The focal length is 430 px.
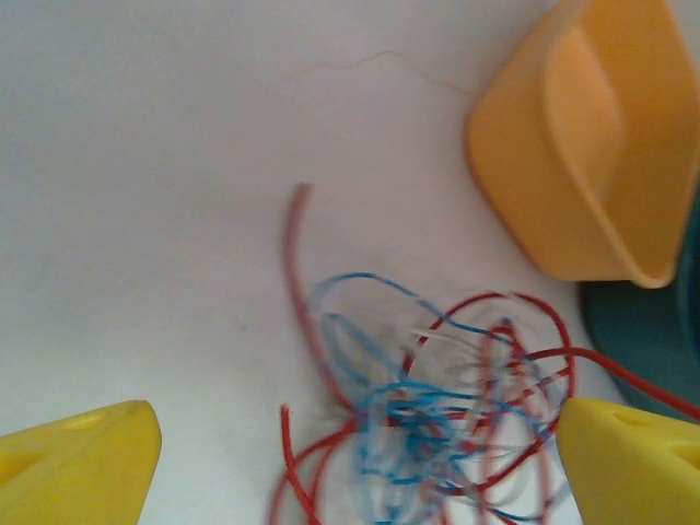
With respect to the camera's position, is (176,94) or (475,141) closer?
(176,94)

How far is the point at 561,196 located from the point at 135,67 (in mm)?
209

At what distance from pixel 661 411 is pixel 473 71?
28.0cm

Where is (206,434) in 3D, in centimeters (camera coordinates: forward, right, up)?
(15.8, -5.4, -6.4)

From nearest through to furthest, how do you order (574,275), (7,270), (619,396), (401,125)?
(7,270)
(401,125)
(574,275)
(619,396)

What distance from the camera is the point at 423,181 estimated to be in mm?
243

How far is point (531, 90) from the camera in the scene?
21.8 cm

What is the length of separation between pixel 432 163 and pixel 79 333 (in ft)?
0.63

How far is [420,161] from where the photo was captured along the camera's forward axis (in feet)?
0.80

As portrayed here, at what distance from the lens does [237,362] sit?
0.17 meters

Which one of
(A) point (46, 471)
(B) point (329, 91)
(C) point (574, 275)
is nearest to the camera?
(A) point (46, 471)

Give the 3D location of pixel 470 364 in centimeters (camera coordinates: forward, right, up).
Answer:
(23.8, 6.7, -5.7)

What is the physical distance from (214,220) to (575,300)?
27.0cm

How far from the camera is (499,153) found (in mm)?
242

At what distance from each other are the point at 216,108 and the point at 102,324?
0.313ft

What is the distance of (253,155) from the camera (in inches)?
7.28

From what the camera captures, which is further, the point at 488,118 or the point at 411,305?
the point at 488,118

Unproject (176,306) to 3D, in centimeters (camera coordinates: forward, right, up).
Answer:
(15.9, -6.4, -1.7)

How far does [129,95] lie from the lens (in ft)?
0.52

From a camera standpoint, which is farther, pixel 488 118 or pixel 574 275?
pixel 574 275

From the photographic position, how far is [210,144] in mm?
175

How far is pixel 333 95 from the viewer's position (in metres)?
0.21

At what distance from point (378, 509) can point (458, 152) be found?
20.0 cm
